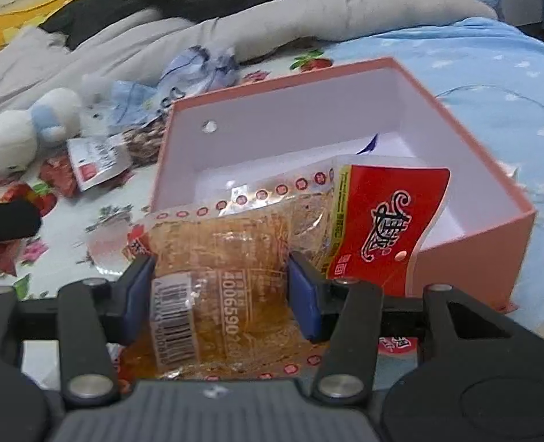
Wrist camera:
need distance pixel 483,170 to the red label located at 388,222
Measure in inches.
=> 10.1in.
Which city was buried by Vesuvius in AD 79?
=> Pompeii was buried by the eruption of Vesuvius in AD 79.
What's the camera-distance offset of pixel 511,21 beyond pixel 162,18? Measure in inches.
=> 35.1in.
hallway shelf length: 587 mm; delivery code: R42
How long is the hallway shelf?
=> 587 mm
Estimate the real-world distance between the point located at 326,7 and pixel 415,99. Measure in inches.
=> 18.9in.
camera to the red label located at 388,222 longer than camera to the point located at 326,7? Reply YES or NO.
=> NO.
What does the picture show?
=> A gripper holds a crinkly, orange-brown packet with a barcode in front of an open box on a floral cloth.
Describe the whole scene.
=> A black gripper with blue-grey pads holds a shiny orange-brown packet, with a red and a yellow area of packaging beside it. Behind it is an open, pinkish box on a cloth with a floral pattern. Other small wrapped items lie to the left, and there is blue fabric on the right.
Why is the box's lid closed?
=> It isn't closed; the box is open at the top.
